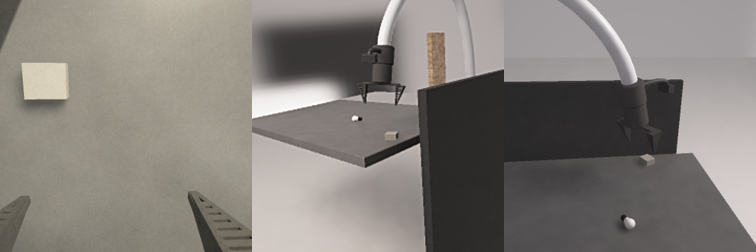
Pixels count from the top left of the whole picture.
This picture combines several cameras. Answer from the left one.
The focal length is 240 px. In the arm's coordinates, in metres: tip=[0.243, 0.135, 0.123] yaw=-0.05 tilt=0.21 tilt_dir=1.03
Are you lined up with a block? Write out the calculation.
Block: pixel (45, 80)
Going straight down, the gripper lands at: (104, 148)
Gap right in the image ~ -0.046 m
Gap up in the image ~ 0.068 m
Image right, in the arm's axes = (cos(yaw), sin(yaw)) = (cos(-0.05), sin(-0.05)) = (0.999, -0.050)
Image up, in the arm's axes = (-sin(yaw), cos(yaw)) = (0.050, 0.999)
Move = gap right * image right + gap up * image up = -0.046 * (0.999, -0.050) + 0.068 * (0.050, 0.999) = (-0.043, 0.070) m
Target = tip + move = (0.243, 0.135) + (-0.043, 0.070) = (0.200, 0.205) m
Distance to move = sqrt((-0.043)**2 + 0.070**2) = 0.082 m
Lined up (within 0.02 m)? 0.082 >= 0.02, so no
